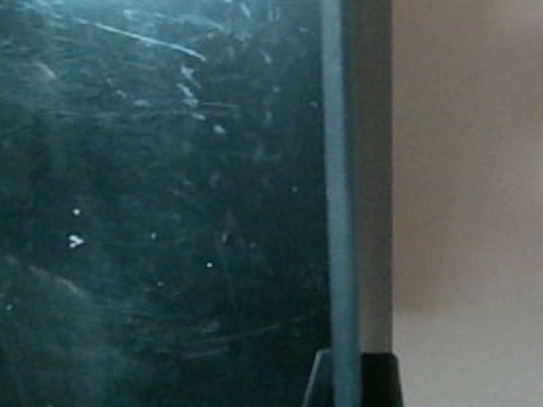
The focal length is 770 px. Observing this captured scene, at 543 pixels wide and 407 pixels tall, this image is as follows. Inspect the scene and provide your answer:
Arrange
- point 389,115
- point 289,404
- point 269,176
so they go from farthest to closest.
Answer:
point 289,404 > point 269,176 > point 389,115

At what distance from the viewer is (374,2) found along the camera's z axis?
5.60 inches

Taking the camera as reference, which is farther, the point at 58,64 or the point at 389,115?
the point at 58,64

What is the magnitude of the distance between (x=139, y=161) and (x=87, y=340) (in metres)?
0.061

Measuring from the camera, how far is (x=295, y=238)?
22.8 centimetres

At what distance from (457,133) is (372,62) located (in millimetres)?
106

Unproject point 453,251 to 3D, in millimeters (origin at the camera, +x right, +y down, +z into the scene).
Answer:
(61, 16, 255)

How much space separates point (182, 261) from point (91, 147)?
0.140 feet

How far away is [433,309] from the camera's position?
264mm

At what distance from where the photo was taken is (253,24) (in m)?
0.212

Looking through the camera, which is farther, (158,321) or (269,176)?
(158,321)

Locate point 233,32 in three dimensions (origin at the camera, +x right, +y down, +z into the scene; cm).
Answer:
(-1.0, -4.8, 21.4)

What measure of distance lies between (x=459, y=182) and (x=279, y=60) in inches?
2.96

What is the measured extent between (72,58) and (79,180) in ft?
0.119

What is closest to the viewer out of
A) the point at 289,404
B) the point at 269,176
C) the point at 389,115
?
the point at 389,115

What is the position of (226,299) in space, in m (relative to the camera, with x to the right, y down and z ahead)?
(-0.013, 0.028, 0.239)

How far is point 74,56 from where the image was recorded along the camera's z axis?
0.228 metres

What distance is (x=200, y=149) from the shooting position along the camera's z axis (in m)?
0.227

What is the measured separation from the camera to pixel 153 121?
0.228 metres

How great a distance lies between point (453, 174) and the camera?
0.806 ft

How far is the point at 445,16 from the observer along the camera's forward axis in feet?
0.752

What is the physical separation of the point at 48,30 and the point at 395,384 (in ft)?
0.476
